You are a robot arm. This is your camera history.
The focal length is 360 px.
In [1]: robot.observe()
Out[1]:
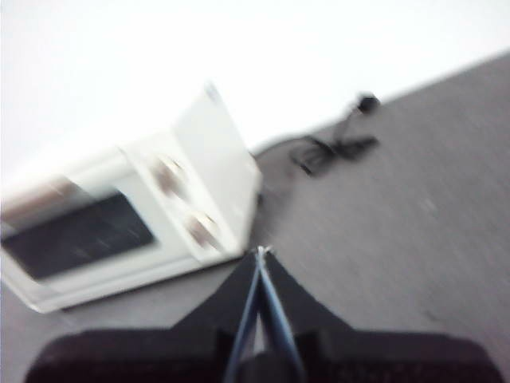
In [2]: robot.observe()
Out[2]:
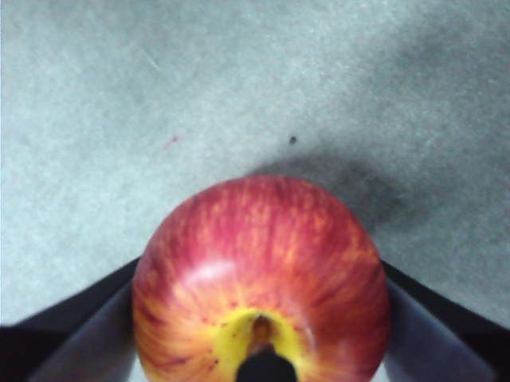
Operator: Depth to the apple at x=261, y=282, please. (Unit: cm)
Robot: 8.0 cm.
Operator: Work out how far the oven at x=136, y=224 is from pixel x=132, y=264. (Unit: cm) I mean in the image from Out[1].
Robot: 6.9 cm.
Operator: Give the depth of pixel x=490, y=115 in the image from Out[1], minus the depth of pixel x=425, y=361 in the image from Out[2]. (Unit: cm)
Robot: 43.7 cm.
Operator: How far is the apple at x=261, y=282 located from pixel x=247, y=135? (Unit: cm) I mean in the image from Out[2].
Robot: 7.6 cm.
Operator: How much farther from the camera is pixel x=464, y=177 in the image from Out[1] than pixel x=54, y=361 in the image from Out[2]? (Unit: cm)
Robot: 35.9 cm.
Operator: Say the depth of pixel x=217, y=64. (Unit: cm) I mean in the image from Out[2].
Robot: 14.1 cm.
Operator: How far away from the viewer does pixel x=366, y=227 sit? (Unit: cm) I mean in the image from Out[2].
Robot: 14.2 cm.
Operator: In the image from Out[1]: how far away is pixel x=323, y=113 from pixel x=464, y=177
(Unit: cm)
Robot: 38.2 cm.
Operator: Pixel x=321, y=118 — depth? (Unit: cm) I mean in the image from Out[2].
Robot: 13.8 cm.
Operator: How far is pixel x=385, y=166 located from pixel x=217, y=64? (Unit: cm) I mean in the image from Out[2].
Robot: 7.6 cm.
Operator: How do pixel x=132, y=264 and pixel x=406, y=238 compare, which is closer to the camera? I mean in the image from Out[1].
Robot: Pixel x=406, y=238.
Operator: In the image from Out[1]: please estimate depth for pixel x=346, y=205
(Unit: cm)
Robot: 48.7 cm.
